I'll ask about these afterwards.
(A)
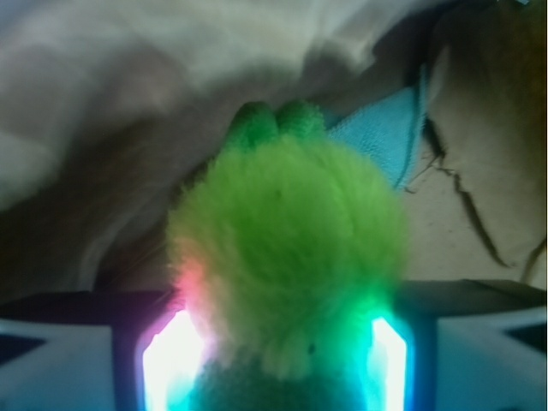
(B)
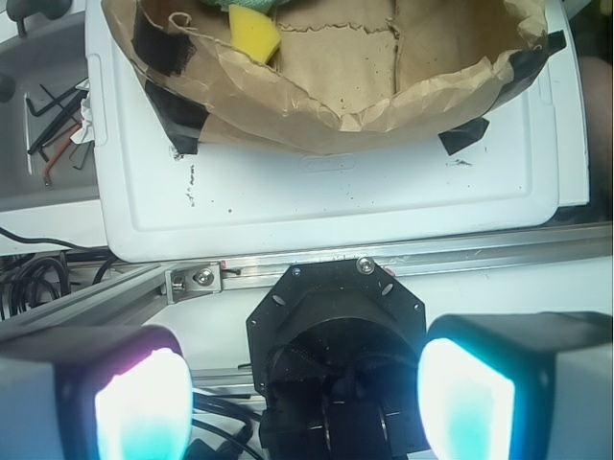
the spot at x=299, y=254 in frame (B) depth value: 26.6 centimeters
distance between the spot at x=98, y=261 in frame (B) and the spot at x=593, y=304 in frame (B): 46.3 centimeters
